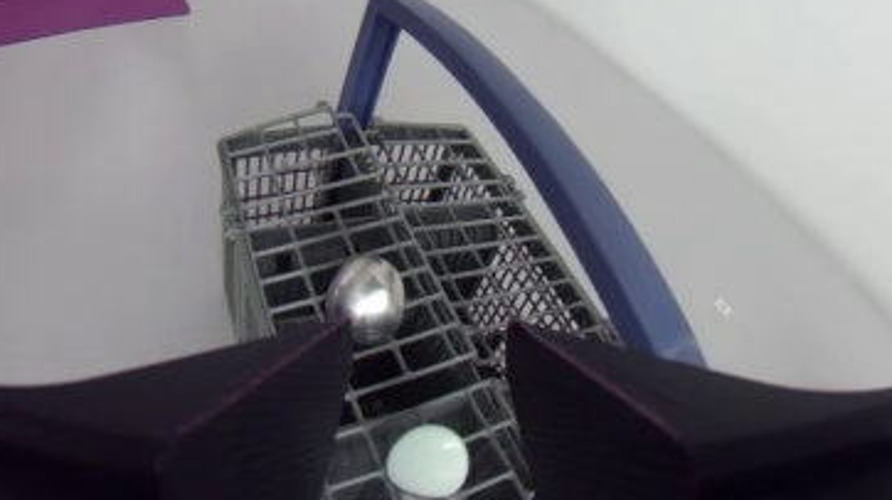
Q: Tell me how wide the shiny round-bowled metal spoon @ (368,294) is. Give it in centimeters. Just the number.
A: 2.8
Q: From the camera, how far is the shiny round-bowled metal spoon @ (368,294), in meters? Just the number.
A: 0.198
